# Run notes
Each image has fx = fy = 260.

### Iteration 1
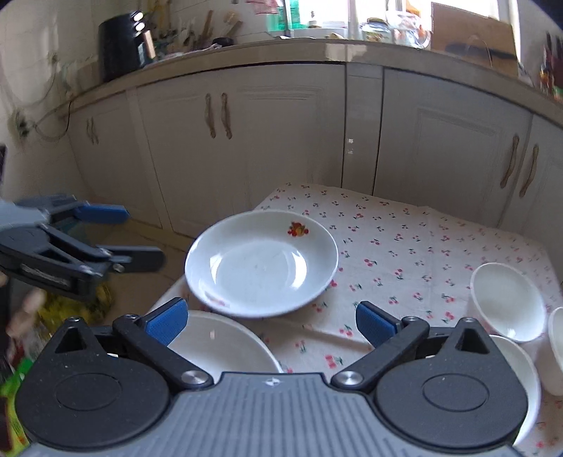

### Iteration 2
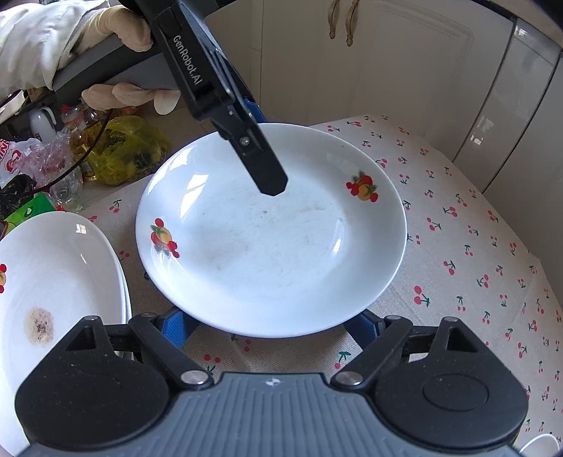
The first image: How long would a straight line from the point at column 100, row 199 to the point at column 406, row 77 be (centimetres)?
167

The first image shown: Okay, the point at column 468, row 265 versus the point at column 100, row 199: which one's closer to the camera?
point at column 468, row 265

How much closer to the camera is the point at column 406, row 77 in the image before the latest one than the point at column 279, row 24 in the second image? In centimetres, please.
18

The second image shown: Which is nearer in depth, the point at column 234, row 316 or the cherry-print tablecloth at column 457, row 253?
point at column 234, row 316

